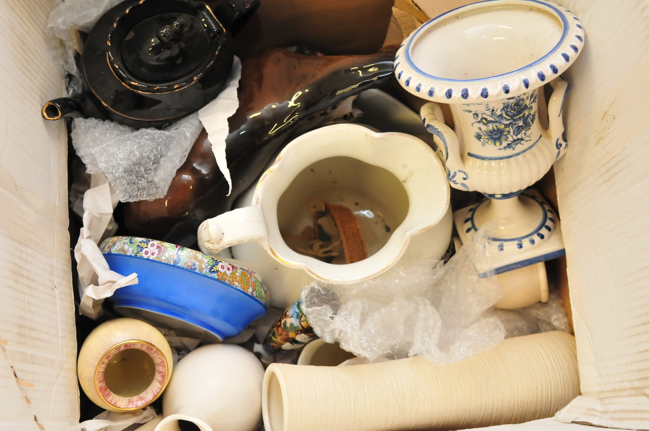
Looking through the camera, the bubble wrap at [413, 307] is about 695 mm away.
The real-world distance between the urn pedestal foot at [514, 230] and the brown glazed pottery at [255, 134] is approximately 275 mm.
Looking through the camera, the white packing paper at [91, 252] is about 659 mm away.
From the viewpoint of this photo, the urn pedestal foot is 690 mm away.
